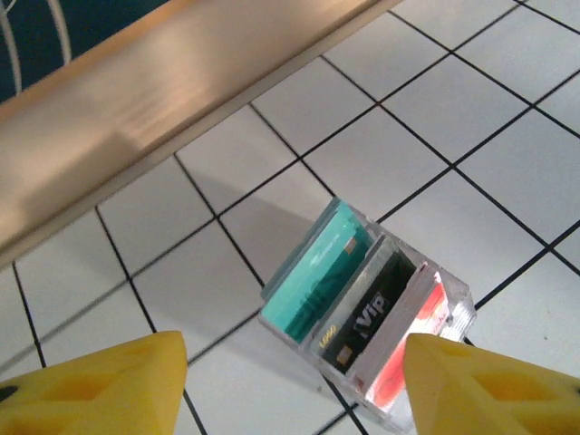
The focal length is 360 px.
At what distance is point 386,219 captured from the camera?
31.3 cm

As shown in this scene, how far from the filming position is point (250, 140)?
37.5 cm

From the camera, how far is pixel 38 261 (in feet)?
1.19

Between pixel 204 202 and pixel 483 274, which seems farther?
pixel 204 202

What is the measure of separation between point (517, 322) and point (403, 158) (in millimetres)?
163

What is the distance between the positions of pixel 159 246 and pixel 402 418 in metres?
0.25

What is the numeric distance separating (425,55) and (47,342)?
0.47m

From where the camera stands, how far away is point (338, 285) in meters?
0.25

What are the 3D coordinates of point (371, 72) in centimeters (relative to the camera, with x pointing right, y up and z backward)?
(8.9, 15.9, -38.4)

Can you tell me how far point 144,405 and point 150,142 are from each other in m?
0.38

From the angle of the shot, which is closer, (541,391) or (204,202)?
(541,391)

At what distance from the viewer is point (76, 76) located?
31.4 cm

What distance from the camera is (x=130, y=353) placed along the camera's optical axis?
77 mm

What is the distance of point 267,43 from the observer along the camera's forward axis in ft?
1.32

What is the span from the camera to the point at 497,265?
0.28 m

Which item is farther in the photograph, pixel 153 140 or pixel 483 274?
pixel 153 140

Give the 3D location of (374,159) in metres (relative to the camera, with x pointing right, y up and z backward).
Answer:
(0.082, 0.057, -0.340)

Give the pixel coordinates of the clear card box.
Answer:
[368, 317]
